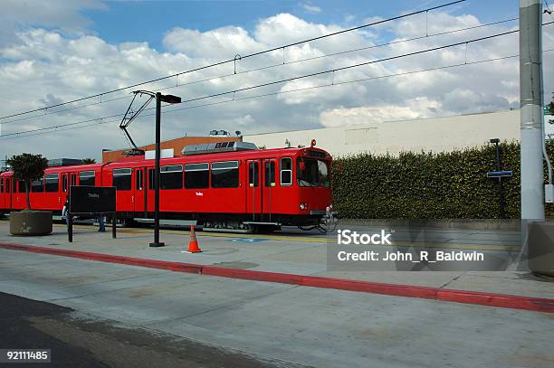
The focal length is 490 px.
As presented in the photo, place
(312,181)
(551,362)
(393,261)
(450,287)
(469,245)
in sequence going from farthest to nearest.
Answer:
(312,181), (469,245), (393,261), (450,287), (551,362)

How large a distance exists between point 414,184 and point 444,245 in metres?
13.0

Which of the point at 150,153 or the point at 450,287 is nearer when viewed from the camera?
the point at 450,287

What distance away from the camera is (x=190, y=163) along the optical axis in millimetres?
21531

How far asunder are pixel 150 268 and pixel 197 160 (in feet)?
34.3

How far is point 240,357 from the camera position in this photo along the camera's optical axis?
5.13m

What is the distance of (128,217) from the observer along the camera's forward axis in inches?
972

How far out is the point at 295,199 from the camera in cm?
1792

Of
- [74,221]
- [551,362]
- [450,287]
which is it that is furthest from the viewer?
[74,221]

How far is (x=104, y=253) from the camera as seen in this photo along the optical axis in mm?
13227

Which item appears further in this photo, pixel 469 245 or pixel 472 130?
pixel 472 130

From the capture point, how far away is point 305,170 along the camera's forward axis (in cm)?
1830

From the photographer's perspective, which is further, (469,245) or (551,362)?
(469,245)

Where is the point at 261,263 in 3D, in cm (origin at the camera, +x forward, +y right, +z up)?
(1104, -36, -181)

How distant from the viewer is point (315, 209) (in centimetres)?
1842

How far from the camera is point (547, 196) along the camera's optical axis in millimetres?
9914

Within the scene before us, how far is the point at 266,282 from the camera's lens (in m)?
9.39

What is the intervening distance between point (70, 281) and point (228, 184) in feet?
34.9

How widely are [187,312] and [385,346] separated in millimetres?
3020

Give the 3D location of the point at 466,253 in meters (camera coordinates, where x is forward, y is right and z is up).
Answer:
(12.62, 4.93, -1.81)

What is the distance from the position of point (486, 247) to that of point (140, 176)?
16.3 m

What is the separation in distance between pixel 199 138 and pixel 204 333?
5647 cm

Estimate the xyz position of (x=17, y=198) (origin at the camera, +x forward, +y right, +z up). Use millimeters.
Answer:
(30969, -16532, -923)
